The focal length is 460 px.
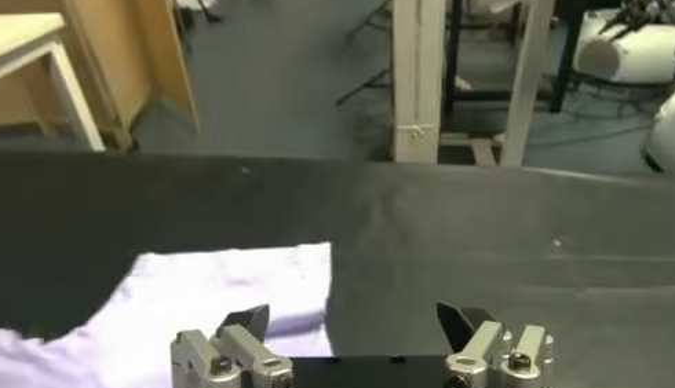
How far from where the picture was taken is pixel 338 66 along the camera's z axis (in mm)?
2796

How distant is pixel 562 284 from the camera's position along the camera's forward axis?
315 mm

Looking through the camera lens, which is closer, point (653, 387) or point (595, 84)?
point (653, 387)

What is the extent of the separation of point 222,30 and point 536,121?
251.3 cm

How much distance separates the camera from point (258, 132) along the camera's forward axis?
216.9cm

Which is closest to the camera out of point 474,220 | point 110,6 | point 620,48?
point 474,220

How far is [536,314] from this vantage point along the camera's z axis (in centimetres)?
29.6

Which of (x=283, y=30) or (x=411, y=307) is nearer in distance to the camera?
(x=411, y=307)

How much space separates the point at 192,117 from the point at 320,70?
910 mm

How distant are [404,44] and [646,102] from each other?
1705mm

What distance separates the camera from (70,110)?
1.129 m

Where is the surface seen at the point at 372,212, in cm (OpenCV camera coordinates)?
(3.0, 1.6, 39.0)

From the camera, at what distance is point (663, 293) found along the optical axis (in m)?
0.304

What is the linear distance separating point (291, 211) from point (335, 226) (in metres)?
0.045

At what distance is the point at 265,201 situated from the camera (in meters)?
0.411

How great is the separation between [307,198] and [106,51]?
6.230ft

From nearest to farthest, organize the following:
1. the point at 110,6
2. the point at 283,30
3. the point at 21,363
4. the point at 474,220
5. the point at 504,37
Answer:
the point at 21,363 → the point at 474,220 → the point at 110,6 → the point at 504,37 → the point at 283,30

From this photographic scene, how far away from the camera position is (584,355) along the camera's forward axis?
0.889 feet

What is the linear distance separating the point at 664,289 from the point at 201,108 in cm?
238.7

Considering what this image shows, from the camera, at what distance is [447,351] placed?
11.00 inches

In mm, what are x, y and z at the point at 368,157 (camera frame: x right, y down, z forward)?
(131, -153, 1930)

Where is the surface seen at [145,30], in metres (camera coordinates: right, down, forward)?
(-0.908, -0.769, 2.141)

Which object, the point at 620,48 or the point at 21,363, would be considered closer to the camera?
the point at 21,363
